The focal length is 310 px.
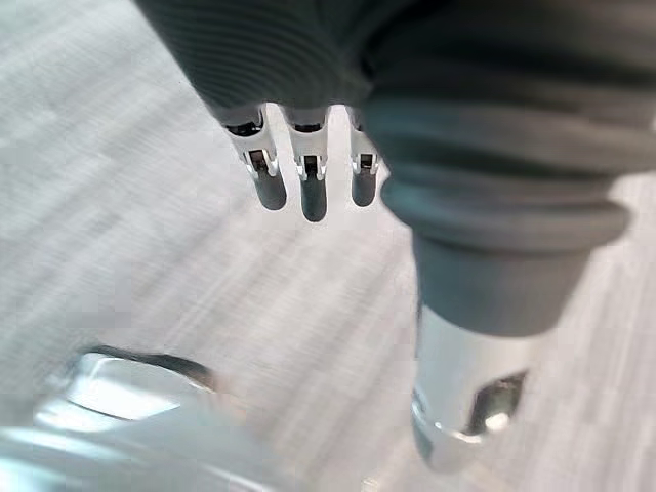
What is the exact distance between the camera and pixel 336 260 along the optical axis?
23.49 inches

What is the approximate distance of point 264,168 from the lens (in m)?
0.147

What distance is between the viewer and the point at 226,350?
0.498m

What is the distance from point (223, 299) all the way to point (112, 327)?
15.5 cm

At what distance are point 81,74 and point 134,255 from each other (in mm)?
310

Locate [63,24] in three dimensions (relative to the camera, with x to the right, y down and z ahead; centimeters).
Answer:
(-44.9, -37.8, 49.6)

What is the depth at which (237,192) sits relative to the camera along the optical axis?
1.816ft

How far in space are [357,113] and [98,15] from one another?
71.6 cm

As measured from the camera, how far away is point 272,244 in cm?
55.9

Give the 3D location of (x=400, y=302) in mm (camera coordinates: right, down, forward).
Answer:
(129, 98, 628)

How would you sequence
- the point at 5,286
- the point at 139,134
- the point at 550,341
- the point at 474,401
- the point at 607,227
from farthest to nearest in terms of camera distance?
the point at 550,341 > the point at 139,134 > the point at 5,286 > the point at 474,401 > the point at 607,227

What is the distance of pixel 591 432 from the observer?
781 mm

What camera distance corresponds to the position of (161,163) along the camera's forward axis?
1.692 ft

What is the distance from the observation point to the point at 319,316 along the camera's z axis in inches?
22.21

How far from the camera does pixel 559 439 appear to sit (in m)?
0.733

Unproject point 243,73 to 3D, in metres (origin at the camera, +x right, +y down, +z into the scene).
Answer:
(-0.017, -0.034, 0.057)

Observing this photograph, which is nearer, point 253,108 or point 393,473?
point 253,108

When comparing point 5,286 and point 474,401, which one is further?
point 5,286

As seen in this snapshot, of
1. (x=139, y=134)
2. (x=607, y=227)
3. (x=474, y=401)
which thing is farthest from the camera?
(x=139, y=134)

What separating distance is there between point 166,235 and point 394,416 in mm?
514

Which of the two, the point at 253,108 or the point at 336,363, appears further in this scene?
the point at 336,363

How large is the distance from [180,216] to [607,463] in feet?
3.814

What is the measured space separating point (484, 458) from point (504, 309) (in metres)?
0.764
